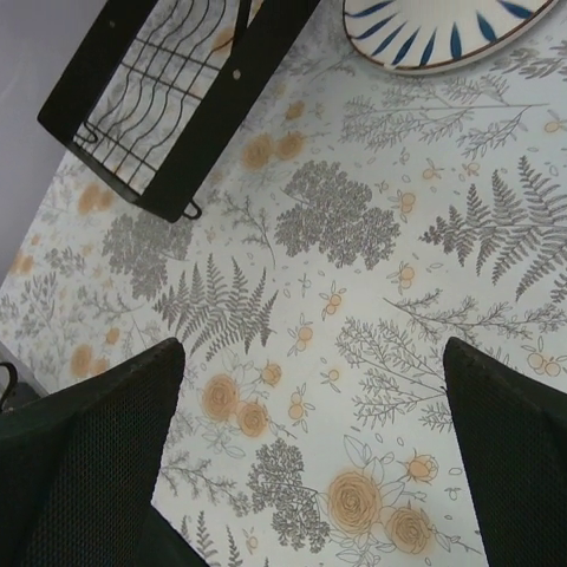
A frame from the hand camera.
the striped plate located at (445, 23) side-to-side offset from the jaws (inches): 4.2 right
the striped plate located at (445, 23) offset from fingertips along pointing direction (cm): 32.4
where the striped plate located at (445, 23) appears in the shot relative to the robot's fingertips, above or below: above
